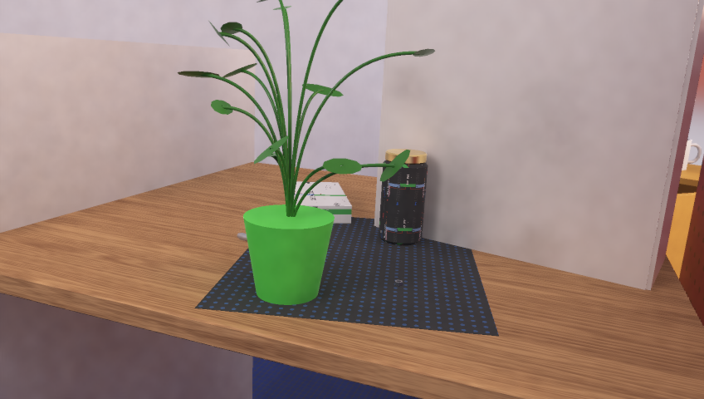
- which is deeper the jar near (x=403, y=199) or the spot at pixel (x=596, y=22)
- the jar near (x=403, y=199)
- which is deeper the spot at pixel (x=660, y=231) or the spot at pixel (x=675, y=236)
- the spot at pixel (x=675, y=236)
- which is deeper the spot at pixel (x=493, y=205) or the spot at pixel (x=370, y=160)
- the spot at pixel (x=370, y=160)
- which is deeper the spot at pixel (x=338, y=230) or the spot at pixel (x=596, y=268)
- the spot at pixel (x=338, y=230)
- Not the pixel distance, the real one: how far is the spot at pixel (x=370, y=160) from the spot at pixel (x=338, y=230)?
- 377.8 cm
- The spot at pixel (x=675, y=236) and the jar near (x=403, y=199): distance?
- 80.7 cm
